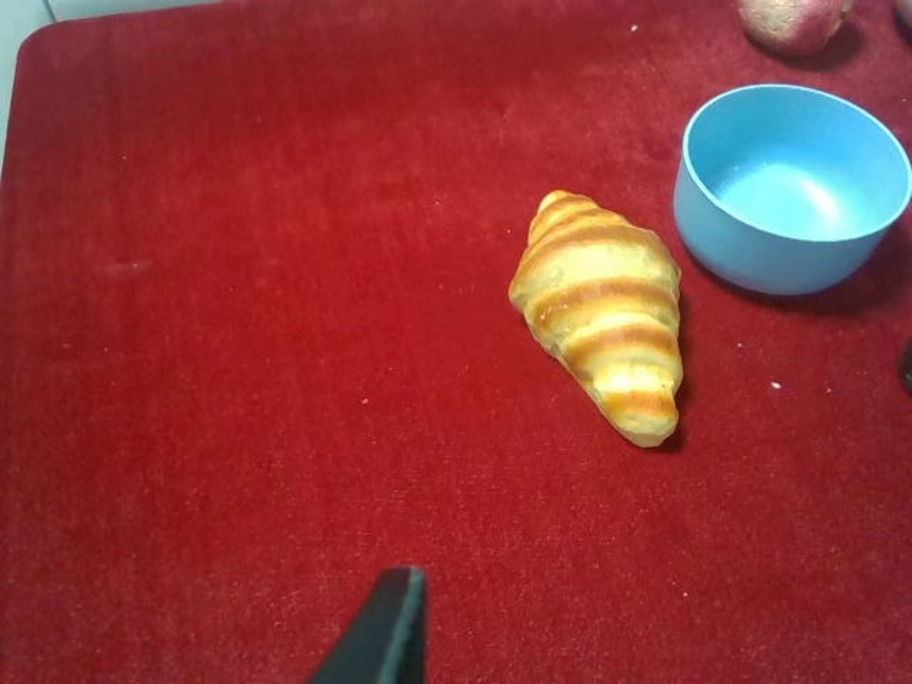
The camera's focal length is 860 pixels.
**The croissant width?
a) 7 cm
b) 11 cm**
a

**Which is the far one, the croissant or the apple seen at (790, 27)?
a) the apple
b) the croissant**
a

